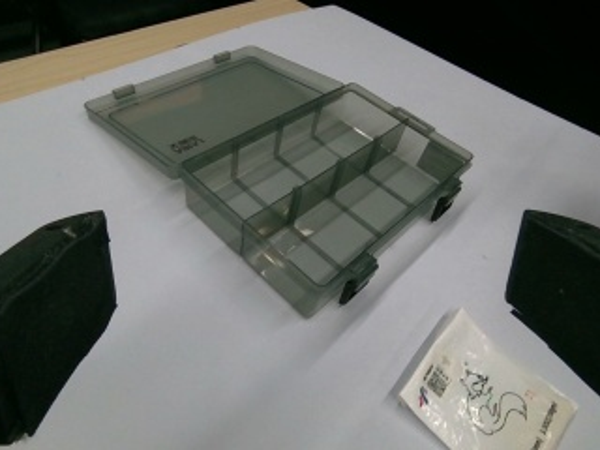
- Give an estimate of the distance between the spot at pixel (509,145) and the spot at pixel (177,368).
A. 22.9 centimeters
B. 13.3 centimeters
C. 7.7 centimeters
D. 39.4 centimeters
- D
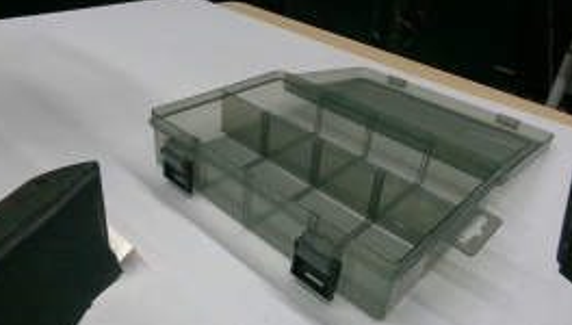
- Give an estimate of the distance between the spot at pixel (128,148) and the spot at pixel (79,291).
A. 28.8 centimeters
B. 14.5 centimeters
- A
